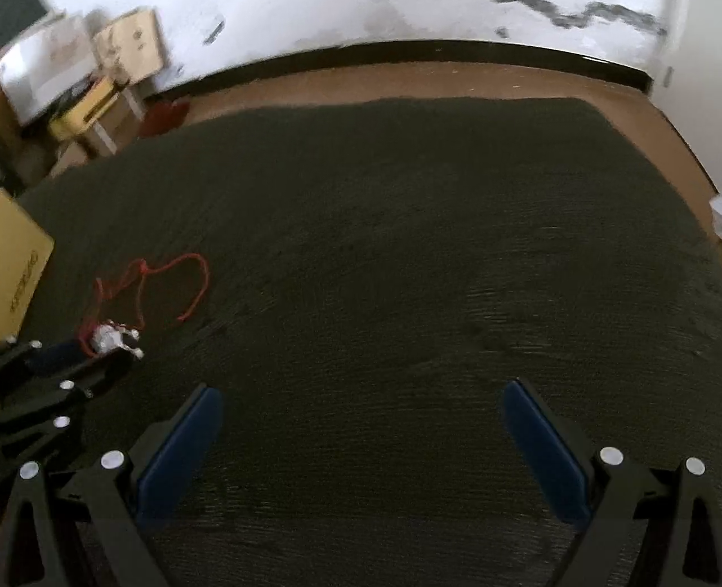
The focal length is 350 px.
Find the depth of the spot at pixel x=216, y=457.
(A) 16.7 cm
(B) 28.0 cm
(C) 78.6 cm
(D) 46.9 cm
(A)

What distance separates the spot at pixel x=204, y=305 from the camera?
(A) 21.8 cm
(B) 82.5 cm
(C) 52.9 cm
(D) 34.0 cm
(A)

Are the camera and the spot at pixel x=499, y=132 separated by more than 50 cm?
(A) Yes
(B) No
(B)

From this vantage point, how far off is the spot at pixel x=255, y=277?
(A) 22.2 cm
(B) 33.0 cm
(A)

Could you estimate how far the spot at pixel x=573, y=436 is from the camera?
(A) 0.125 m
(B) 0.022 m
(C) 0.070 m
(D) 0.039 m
(C)

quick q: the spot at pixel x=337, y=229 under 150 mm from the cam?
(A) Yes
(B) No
(B)

